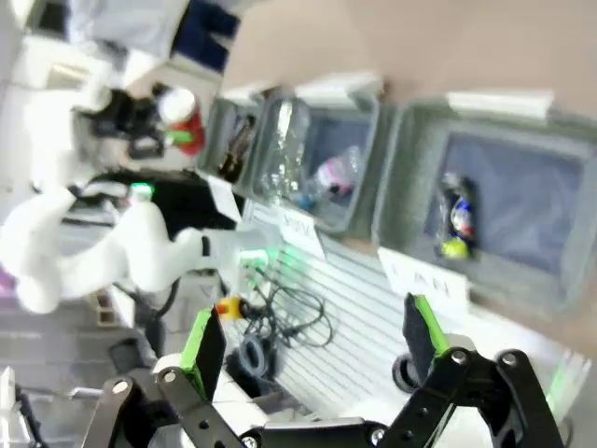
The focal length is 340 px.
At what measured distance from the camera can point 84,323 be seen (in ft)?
12.31

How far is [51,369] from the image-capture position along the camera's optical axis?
109.27 inches

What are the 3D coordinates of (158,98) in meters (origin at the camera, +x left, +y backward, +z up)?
(0.227, -0.488, 0.213)

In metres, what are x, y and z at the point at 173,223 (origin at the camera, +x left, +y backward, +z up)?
(0.760, -1.971, 0.044)

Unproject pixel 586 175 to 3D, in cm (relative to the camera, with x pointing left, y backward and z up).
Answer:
(-35.6, -30.9, 6.8)

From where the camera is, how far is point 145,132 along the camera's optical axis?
1.601 ft

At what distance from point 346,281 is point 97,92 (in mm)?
641

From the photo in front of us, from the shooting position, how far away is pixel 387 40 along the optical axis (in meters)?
0.56

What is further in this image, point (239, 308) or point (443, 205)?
point (239, 308)

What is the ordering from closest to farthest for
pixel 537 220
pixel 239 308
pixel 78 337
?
pixel 537 220, pixel 239 308, pixel 78 337

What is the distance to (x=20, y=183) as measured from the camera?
4008 mm

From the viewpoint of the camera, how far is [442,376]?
8.9 cm

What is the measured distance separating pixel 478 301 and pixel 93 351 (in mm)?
4228

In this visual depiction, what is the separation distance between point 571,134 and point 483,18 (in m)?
0.26

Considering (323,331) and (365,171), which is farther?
(323,331)

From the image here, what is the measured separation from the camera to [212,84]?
9.041ft

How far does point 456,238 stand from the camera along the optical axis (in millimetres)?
409

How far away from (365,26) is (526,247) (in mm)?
522

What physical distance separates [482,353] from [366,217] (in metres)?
0.34

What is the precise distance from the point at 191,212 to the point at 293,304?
1.31 m

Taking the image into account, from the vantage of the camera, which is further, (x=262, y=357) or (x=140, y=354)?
(x=140, y=354)

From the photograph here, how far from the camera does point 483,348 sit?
53.2 centimetres

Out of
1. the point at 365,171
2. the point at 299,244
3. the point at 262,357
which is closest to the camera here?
the point at 365,171
